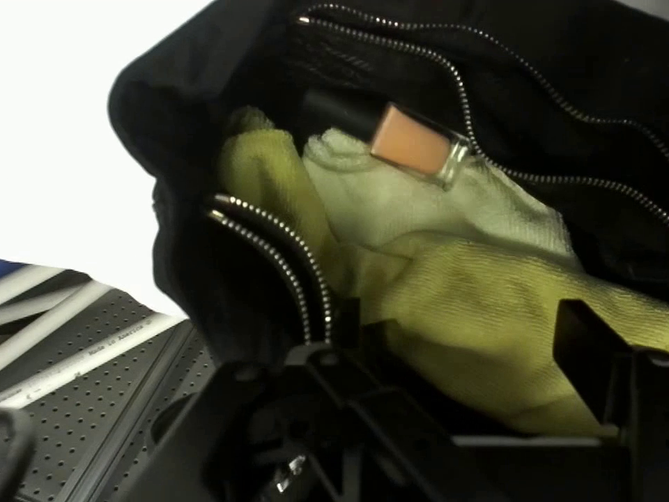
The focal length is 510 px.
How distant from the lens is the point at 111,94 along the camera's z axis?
5.64 inches

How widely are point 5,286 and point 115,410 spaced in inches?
10.13

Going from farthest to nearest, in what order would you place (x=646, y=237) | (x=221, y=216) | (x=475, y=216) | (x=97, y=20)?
(x=97, y=20), (x=475, y=216), (x=646, y=237), (x=221, y=216)

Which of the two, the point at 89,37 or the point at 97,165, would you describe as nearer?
the point at 89,37

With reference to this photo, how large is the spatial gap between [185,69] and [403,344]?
0.15 meters

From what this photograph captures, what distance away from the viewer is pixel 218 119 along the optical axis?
21.4cm

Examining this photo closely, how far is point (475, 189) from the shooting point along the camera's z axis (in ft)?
0.78

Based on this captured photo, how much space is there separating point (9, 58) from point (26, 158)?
0.07 m

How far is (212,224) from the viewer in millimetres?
165

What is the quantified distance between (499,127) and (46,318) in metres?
0.92

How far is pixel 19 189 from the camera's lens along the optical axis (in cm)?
40.1

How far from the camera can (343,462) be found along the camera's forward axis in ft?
0.34

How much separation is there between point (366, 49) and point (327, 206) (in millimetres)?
87

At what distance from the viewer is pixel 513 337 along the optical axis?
0.728 feet

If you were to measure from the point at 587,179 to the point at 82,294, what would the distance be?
93.4cm

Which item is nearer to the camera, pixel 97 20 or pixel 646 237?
pixel 646 237

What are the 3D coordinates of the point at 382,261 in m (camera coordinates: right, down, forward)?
(0.022, 0.005, 0.233)

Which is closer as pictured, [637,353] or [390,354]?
[637,353]

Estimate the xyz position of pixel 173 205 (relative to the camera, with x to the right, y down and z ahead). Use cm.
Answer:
(-4.7, -1.3, 15.3)

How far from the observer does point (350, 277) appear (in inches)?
9.41

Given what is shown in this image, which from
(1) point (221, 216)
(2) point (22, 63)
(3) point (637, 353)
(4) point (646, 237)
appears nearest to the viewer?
(3) point (637, 353)

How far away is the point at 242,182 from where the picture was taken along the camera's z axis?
244 mm

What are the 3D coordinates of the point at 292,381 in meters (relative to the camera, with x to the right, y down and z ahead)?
(-0.010, 0.031, 0.122)
